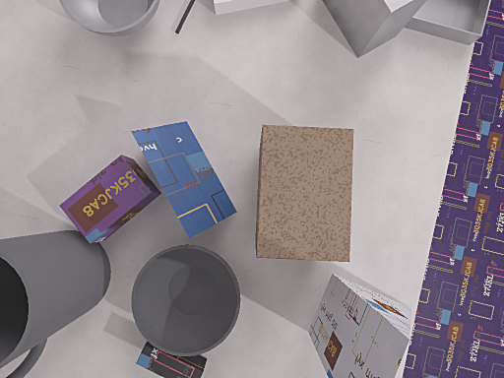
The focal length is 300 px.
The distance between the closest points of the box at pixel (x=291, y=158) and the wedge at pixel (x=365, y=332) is 29 mm.
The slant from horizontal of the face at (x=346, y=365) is 90 degrees.
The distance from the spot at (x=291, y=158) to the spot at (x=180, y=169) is 113 mm.
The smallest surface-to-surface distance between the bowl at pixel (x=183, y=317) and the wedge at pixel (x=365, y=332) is 74 mm.
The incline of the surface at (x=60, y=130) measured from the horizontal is 0 degrees.
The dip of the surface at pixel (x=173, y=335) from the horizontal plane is 54 degrees.
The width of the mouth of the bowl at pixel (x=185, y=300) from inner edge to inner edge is 92 mm.
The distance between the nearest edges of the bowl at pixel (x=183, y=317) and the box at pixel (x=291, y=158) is 29 mm.
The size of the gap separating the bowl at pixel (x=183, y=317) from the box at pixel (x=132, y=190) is 47 mm.
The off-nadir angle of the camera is 3 degrees.
